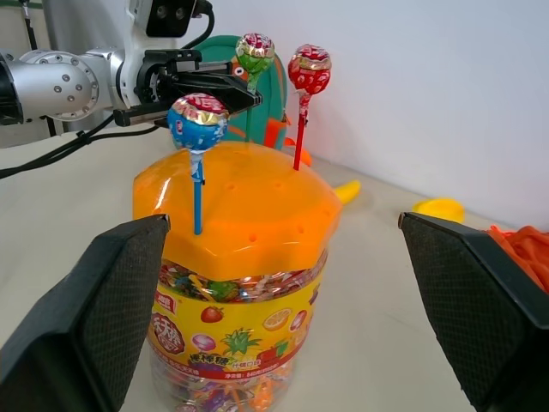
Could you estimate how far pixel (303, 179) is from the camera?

24.6cm

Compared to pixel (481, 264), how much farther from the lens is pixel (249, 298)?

14.3cm

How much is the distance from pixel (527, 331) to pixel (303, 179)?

19.6cm

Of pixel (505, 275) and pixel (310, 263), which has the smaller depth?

pixel (505, 275)

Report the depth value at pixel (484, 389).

6.4cm

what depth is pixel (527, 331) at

5.5cm

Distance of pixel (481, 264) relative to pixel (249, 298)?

16.0cm

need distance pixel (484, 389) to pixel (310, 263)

15.1cm

